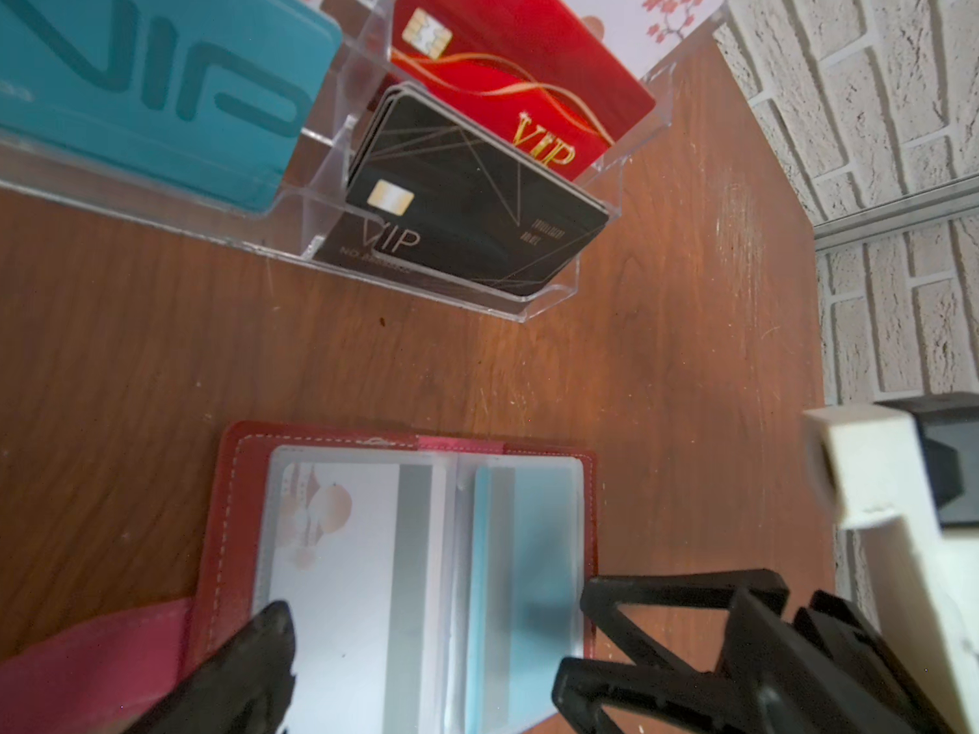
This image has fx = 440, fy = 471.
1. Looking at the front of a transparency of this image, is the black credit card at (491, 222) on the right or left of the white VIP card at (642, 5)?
left
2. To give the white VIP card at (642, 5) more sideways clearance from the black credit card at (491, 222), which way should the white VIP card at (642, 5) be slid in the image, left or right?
right
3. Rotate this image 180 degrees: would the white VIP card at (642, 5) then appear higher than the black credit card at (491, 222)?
no
